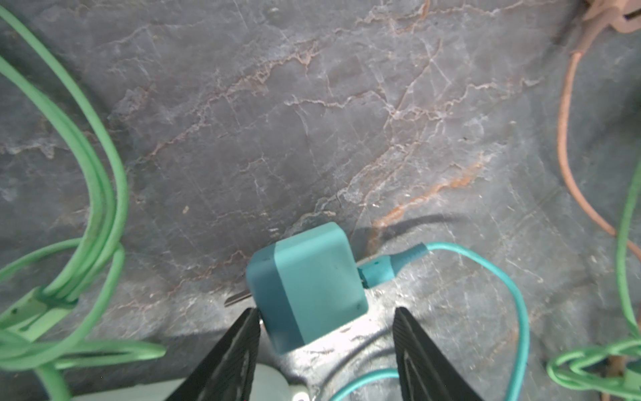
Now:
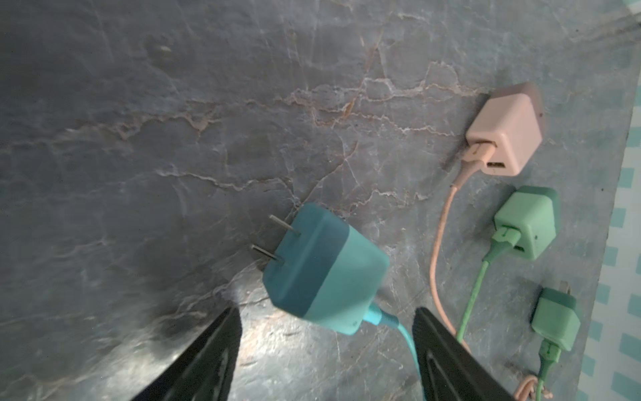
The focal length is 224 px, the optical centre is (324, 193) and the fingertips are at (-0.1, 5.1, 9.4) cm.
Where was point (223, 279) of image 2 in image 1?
[343, 184]
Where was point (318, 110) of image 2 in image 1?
[396, 20]
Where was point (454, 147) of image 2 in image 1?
[566, 14]
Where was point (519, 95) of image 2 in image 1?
out of view
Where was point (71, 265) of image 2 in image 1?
[248, 176]
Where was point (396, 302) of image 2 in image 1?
[519, 206]
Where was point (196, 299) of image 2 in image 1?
[326, 201]
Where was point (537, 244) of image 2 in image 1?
out of view
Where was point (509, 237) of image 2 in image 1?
out of view
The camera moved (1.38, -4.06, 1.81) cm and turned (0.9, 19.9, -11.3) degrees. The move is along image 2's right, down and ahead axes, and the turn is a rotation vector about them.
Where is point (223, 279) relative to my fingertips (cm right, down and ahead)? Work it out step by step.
Same point in image 1: (343, 184)
Lens distortion: small
Without the rotation = (343, 184) rotated by (-0.9, -19.9, 11.3) degrees = (265, 183)
Shift in y = 183 − 279 = -96 px
Pixels from centre = 183 − 193 = -10 px
Depth = (focal length × move down − pixels from centre × move ahead) / shift = (224 × (-4.06) − (-10) × 1.81) / (-96) = (-909.44 − (-18.1)) / (-96) = -891.34 / (-96) = 9.3 cm
Right of the camera ≈ -4.2 cm
Down from the camera ≈ 3.3 cm
Offset = (right, down, depth) − fingertips = (-4.2, 3.3, 9.3) − (-0.1, 5.1, 9.4) = (-4.1, -1.8, -0.1) cm
If I closed now, would that point be between the fingertips? maybe
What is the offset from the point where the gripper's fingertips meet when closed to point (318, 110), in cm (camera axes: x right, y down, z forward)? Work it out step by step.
Same point in image 1: (396, 20)
Lens distortion: small, but non-square pixels can throw off triangulation
Depth ≈ 11.0 cm
Right of the camera ≈ -0.3 cm
Down from the camera ≈ -3.8 cm
Offset = (right, down, depth) − fingertips = (-0.3, -3.8, 11.0) − (-0.1, 5.1, 9.4) = (-0.2, -8.9, 1.6) cm
If I closed now, would that point be between the fingertips? no
